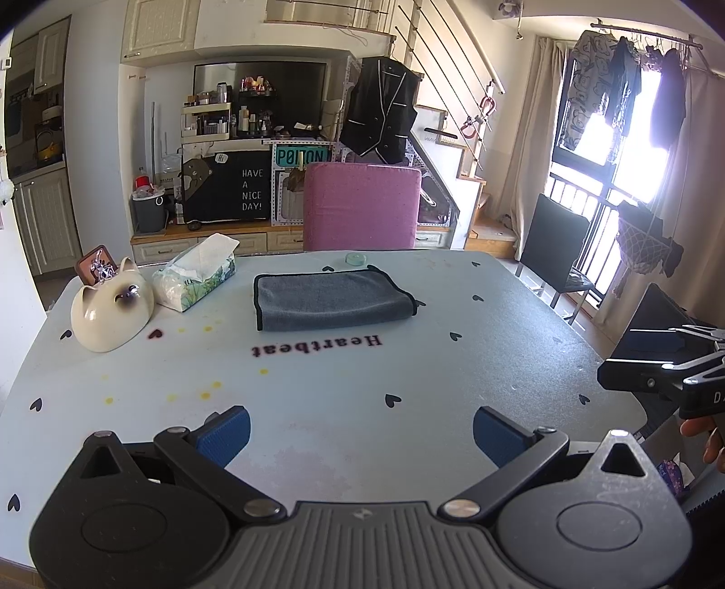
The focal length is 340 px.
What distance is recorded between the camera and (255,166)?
6.335 feet

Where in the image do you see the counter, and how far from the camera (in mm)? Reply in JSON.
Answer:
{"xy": [363, 381], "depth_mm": 510}

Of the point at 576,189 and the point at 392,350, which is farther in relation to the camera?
the point at 576,189

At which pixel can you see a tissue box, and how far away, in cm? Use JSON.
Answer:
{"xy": [196, 280], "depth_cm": 56.8}

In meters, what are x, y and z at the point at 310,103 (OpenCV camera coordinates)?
(-0.369, -1.661, 2.057)

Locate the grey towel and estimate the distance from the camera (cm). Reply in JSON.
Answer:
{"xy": [333, 301], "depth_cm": 65.1}

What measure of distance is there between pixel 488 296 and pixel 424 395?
15.14 inches

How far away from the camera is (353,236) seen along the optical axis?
6.830 ft

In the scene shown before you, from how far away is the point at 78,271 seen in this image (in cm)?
42.5

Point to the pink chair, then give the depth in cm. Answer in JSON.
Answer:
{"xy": [361, 206], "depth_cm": 199.7}

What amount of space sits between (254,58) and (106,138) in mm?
1132

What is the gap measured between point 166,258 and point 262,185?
84.0 centimetres

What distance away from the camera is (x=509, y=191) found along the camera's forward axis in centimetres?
284.7

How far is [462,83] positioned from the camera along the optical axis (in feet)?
5.941

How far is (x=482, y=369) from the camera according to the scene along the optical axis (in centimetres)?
56.2

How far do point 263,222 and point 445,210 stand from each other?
1.370 meters

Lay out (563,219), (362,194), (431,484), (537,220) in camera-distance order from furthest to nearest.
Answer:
(362,194), (537,220), (563,219), (431,484)

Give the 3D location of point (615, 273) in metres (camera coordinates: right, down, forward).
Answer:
(1.917, -0.424, 1.996)

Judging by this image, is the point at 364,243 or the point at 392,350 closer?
the point at 392,350

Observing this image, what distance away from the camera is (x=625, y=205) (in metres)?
1.334

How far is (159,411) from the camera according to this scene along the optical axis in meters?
0.403
